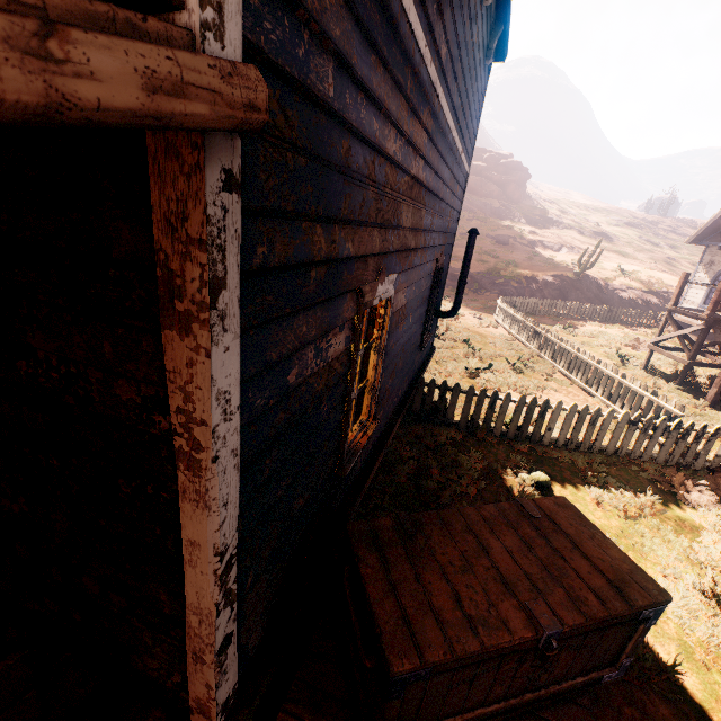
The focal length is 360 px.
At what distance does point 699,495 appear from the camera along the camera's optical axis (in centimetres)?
626

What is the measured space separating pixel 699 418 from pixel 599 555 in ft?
32.6

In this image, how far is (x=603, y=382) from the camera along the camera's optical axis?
9977 mm

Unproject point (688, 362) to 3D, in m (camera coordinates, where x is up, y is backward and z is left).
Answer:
(-0.05, -11.27, -10.26)

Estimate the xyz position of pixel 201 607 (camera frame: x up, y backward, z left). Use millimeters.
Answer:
(-1122, -1636, 723)

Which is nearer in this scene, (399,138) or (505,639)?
(505,639)

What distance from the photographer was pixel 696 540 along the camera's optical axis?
5676 mm

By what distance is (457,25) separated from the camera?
3.56 metres

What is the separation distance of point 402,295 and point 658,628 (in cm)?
474

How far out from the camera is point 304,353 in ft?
6.42

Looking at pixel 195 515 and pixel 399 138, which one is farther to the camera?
pixel 399 138

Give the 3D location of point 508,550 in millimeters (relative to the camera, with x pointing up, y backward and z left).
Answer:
(-1374, -2609, -1072)

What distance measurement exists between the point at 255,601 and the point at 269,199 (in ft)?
6.98

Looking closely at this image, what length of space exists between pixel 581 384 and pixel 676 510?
4.96 m

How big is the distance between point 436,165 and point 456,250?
26.2 m

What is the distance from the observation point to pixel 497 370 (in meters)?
11.3

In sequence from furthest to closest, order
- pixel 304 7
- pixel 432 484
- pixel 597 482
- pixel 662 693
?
pixel 597 482, pixel 432 484, pixel 662 693, pixel 304 7

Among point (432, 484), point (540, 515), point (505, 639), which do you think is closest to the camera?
point (505, 639)

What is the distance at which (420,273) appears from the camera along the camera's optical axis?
4.92m

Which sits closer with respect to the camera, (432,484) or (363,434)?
(363,434)

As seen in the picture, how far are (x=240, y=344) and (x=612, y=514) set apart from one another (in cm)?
697

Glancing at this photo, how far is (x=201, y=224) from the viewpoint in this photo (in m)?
1.04

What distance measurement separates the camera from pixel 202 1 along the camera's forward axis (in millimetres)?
860
